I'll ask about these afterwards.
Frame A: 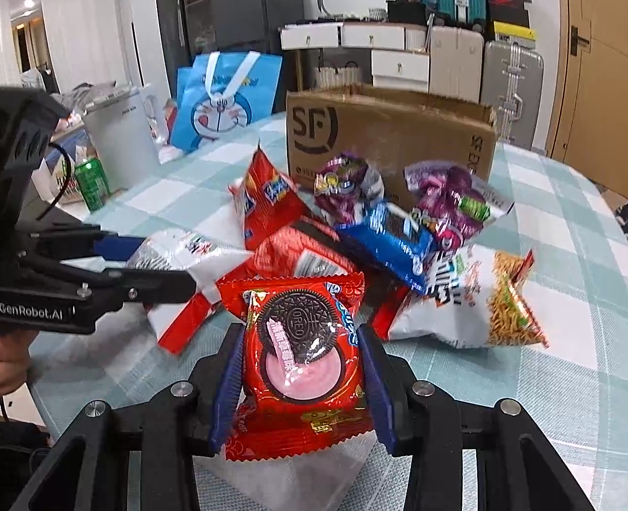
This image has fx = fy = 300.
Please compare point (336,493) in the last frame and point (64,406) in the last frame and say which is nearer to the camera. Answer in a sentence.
Of point (336,493) in the last frame and point (64,406) in the last frame, the camera is closer to point (336,493) in the last frame.

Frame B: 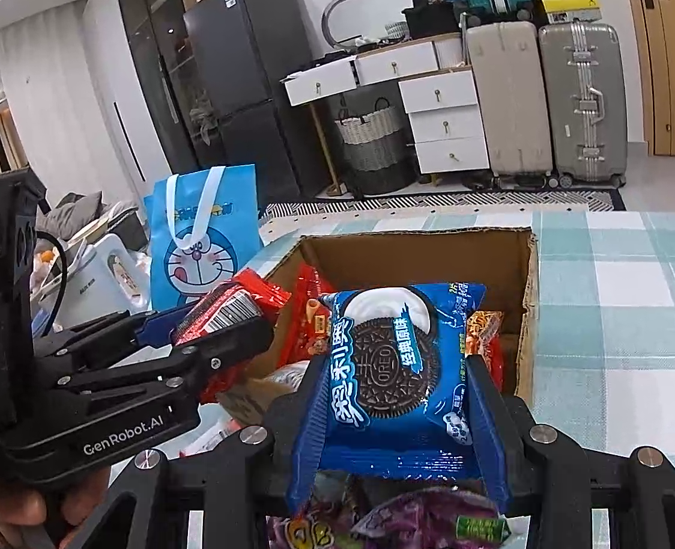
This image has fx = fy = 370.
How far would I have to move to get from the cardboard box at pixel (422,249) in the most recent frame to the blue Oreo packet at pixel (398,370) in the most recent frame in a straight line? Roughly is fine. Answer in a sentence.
The 3D distance between the cardboard box at pixel (422,249) in the most recent frame and the blue Oreo packet at pixel (398,370) in the most recent frame comes to 19cm.

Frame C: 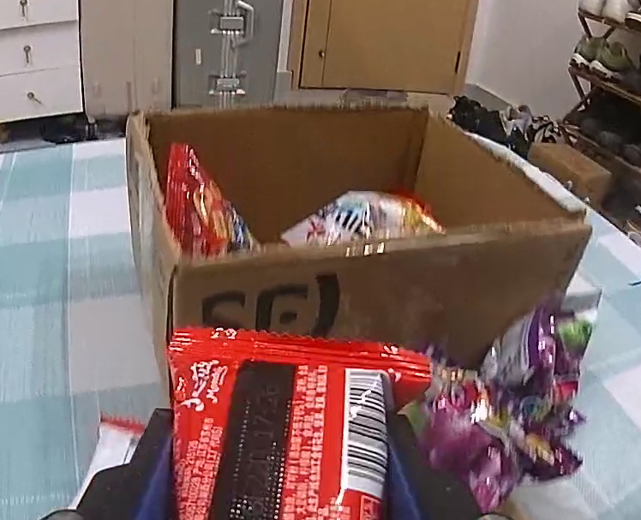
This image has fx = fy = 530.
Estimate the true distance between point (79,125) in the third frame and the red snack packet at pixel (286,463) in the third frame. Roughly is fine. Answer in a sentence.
Between point (79,125) in the third frame and the red snack packet at pixel (286,463) in the third frame, the distance is 230cm.

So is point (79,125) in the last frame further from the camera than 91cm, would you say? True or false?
True

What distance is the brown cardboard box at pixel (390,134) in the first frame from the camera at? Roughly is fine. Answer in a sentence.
The depth of the brown cardboard box at pixel (390,134) in the first frame is 24cm.

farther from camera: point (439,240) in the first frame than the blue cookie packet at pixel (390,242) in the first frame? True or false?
True

